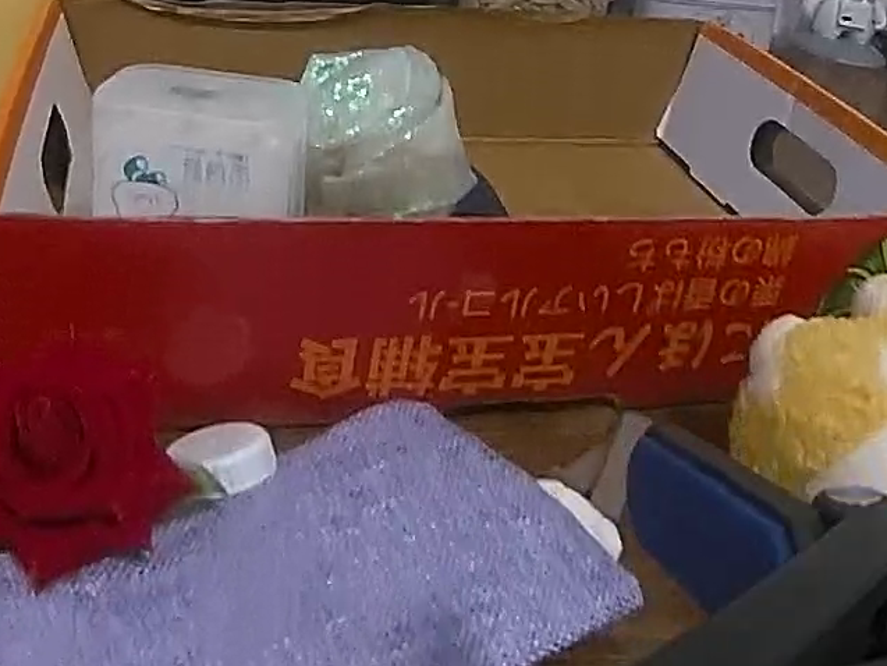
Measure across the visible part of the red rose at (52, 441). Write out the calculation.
Physical size ≈ 4.9 cm
Opposite edges: (23, 361), (96, 560)
Apparent size = sqrt((96 - 23)^2 + (560 - 361)^2) = 212 px
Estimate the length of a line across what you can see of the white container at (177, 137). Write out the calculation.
Physical size ≈ 6.3 cm
Opposite edges: (91, 141), (302, 141)
Apparent size = 302 - 91 = 211 px
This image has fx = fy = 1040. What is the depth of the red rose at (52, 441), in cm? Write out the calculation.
Depth = focal length * physical size / apparent size = 1040 * 4.9 / 212 = 24.0 cm
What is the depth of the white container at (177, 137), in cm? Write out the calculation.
Depth = focal length * physical size / apparent size = 1040 * 6.3 / 211 = 31.1 cm
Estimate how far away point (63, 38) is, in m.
0.444
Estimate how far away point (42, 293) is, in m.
0.264
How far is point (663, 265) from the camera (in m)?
0.286
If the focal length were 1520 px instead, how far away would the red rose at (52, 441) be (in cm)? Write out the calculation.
Depth = focal length * physical size / apparent size = 1520 * 4.9 / 212 = 35.1 cm
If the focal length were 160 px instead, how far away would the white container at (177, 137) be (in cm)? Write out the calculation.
Depth = focal length * physical size / apparent size = 160 * 6.3 / 211 = 4.8 cm
